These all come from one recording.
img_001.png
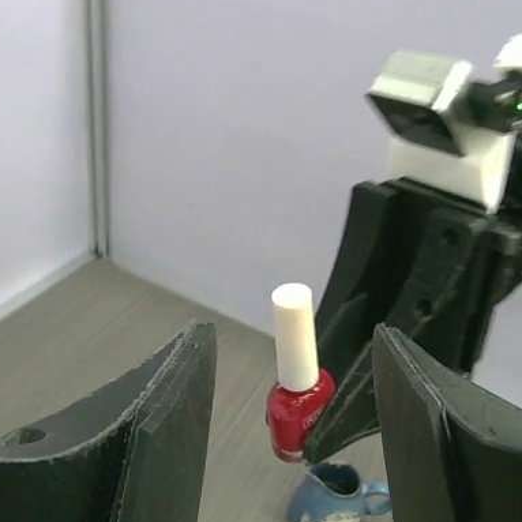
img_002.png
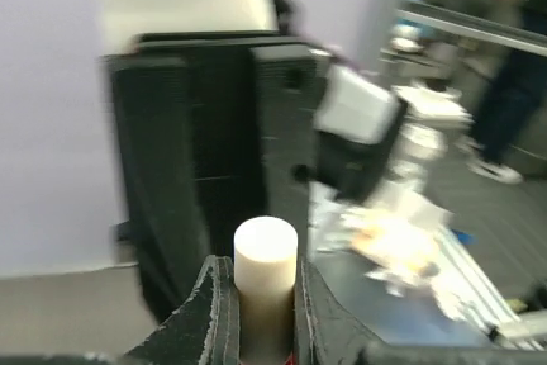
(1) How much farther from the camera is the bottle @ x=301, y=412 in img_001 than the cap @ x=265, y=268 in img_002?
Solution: 11.8 centimeters
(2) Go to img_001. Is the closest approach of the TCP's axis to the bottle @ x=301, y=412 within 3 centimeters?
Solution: No
